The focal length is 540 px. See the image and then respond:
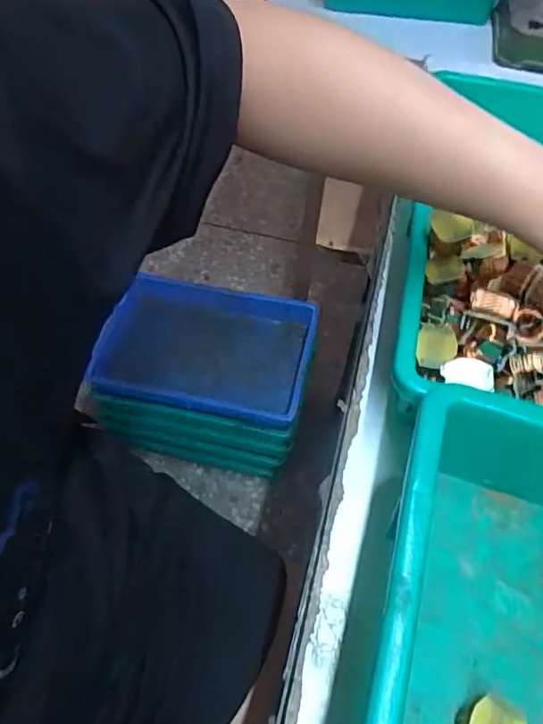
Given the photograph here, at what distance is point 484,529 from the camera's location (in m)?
0.32

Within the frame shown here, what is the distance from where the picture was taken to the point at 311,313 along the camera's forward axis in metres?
1.02

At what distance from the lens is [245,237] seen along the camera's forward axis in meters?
1.55

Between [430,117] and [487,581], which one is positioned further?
[487,581]

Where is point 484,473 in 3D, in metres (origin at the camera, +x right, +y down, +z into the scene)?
(0.129, 0.068, 0.329)

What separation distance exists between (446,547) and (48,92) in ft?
1.00

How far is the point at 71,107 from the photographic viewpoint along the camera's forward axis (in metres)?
0.23

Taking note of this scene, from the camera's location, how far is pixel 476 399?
290 millimetres

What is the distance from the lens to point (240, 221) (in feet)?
5.13

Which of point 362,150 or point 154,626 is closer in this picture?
point 362,150

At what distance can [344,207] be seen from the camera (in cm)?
95.2

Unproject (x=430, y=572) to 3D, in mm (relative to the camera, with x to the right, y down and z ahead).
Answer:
(90, 119, 305)

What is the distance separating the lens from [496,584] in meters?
0.31

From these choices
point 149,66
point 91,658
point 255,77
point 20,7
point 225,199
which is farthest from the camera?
point 225,199

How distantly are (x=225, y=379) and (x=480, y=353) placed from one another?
0.66 meters

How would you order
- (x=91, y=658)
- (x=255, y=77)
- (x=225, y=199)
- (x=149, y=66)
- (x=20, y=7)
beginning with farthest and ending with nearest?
(x=225, y=199) > (x=91, y=658) > (x=255, y=77) > (x=149, y=66) > (x=20, y=7)

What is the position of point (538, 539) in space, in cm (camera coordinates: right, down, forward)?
(16.0, 10.6, 32.3)

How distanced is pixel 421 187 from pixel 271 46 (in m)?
0.11

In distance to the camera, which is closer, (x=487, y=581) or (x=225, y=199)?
(x=487, y=581)

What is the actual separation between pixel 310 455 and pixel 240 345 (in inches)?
10.92

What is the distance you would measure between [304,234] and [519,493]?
1.28m

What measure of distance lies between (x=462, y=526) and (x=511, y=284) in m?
0.16

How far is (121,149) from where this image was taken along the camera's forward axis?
0.25 meters
